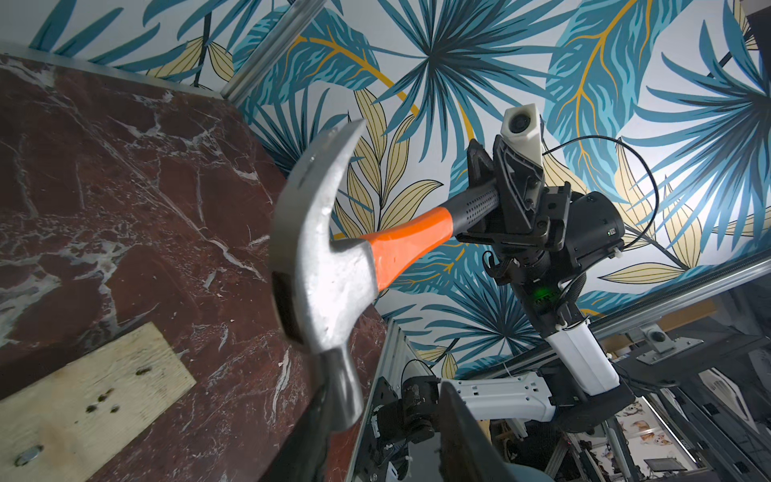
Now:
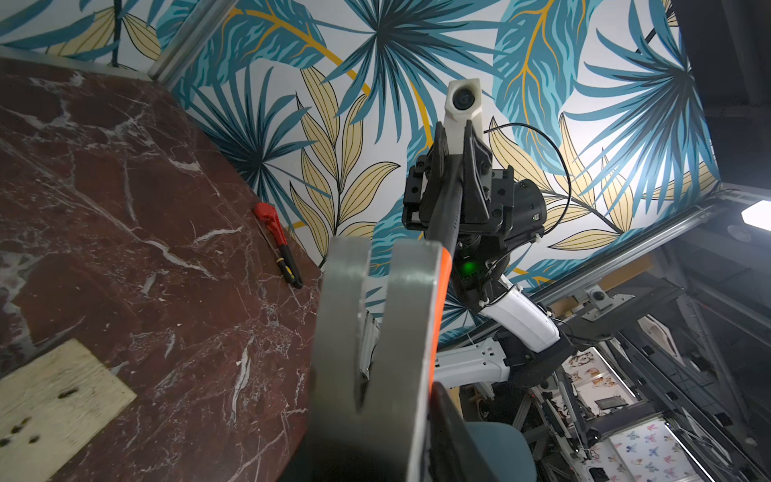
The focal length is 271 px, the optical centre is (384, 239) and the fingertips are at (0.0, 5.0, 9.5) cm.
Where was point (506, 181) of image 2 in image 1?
[560, 196]
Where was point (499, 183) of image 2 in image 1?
[552, 198]
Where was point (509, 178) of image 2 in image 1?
[564, 193]
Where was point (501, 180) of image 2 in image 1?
[555, 194]
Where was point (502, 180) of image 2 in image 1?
[556, 195]
